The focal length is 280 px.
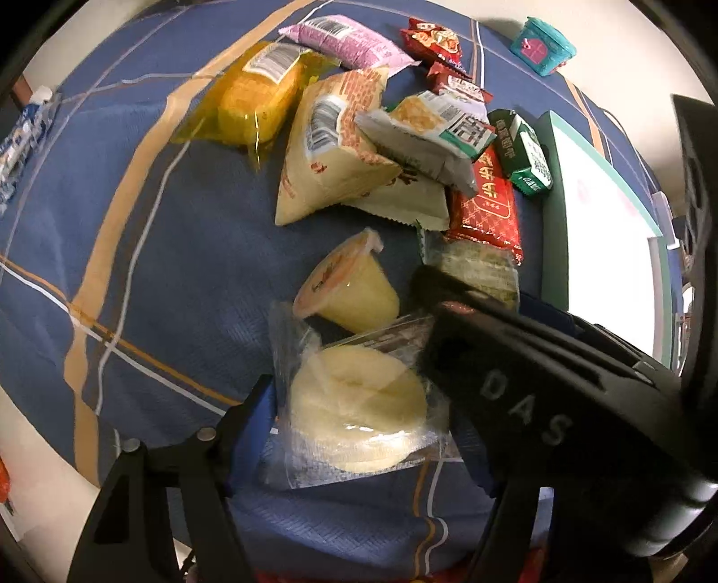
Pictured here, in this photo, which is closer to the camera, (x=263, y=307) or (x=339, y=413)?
(x=339, y=413)

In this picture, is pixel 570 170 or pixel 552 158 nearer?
pixel 552 158

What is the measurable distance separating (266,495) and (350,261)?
132 mm

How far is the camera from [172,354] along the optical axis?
0.125m

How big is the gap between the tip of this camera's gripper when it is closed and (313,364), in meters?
0.035

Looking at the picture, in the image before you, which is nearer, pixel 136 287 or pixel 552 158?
pixel 136 287

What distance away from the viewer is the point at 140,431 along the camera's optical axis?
114mm

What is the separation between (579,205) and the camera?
0.189 m

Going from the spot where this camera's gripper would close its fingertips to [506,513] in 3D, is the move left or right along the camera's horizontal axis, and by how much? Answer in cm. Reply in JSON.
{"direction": "right", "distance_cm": 3.3}

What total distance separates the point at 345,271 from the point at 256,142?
10.3 centimetres

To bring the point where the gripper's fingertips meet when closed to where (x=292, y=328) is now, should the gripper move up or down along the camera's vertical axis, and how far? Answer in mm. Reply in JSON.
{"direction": "up", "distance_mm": 26}

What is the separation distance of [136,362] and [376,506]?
16.3 centimetres

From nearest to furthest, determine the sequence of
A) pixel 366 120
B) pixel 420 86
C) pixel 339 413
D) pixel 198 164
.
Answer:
pixel 339 413, pixel 366 120, pixel 198 164, pixel 420 86

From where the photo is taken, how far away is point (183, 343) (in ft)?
0.417

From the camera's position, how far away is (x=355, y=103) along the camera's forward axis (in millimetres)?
119

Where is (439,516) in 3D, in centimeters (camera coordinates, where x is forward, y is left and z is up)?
(13.5, -5.2, -13.5)

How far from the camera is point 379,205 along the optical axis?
146 mm

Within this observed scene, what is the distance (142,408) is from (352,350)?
0.429 ft

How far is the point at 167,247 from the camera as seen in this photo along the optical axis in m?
0.131

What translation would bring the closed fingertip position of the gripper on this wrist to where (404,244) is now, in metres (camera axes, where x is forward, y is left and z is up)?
(0.023, -0.027, 0.071)

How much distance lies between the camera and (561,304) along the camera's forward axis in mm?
137

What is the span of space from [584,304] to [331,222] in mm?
213

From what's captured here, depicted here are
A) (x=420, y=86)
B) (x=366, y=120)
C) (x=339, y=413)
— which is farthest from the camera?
(x=420, y=86)

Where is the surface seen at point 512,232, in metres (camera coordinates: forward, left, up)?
(0.151, -0.098, 0.048)

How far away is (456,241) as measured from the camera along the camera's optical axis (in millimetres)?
146

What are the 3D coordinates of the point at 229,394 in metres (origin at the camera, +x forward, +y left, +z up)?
(0.128, 0.067, -0.045)

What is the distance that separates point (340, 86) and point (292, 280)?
0.113 meters
